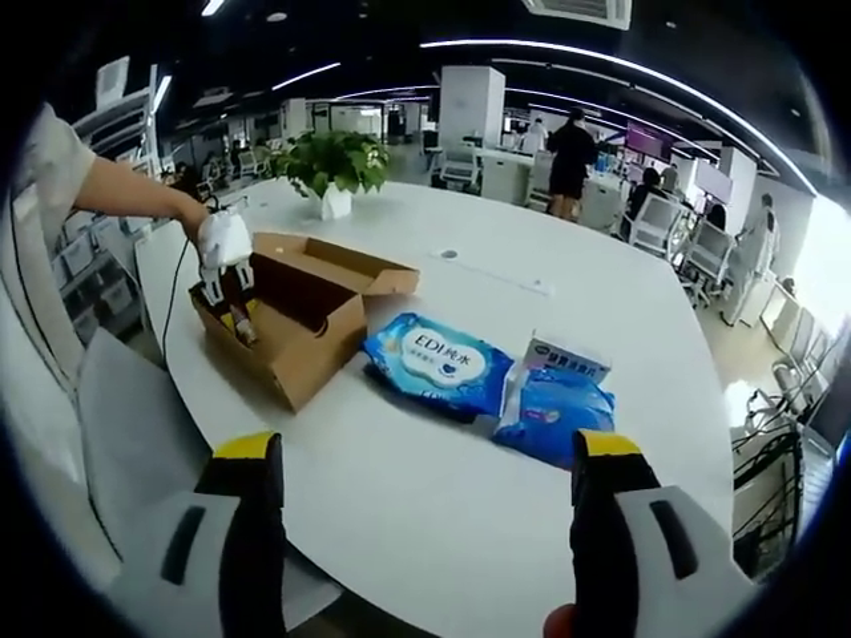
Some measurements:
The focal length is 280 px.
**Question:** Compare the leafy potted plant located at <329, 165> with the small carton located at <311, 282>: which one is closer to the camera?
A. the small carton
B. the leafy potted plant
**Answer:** A

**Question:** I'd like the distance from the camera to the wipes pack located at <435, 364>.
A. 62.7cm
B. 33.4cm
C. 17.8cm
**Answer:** B

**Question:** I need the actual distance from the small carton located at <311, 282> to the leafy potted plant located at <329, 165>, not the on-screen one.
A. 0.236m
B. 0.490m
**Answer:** B

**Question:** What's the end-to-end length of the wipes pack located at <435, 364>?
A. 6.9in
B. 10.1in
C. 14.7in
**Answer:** A

